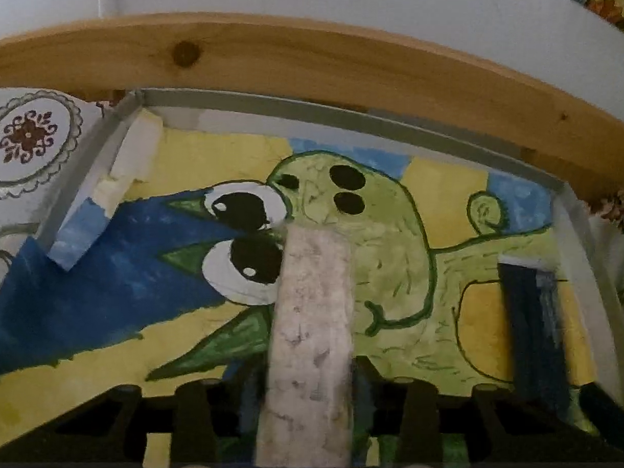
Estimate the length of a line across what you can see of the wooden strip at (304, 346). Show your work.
Real size ~ 3.3 cm
Endpoints: (270, 346), (351, 348)
Size in pixels = sqrt((351 - 270)**2 + (348 - 346)**2) = 81 px
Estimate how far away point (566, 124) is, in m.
0.23
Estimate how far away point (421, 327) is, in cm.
20.3
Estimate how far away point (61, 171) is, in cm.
18.0
